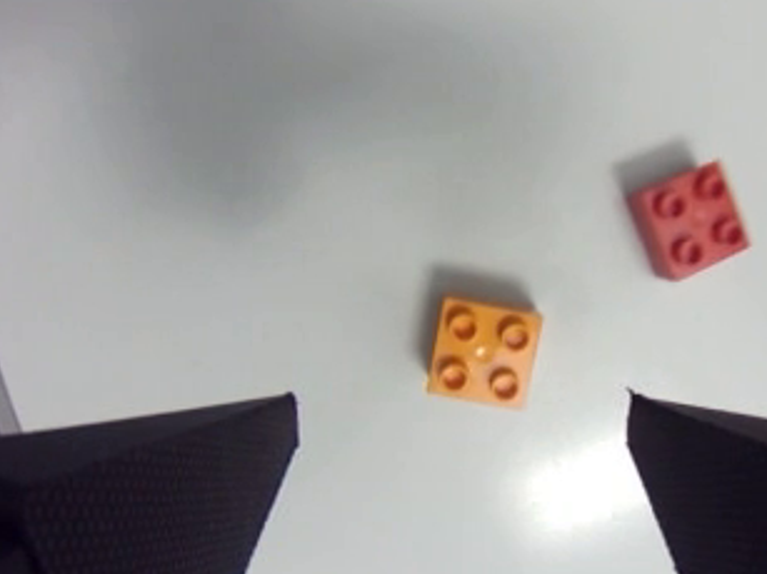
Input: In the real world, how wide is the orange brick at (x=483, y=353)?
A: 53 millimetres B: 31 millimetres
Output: B
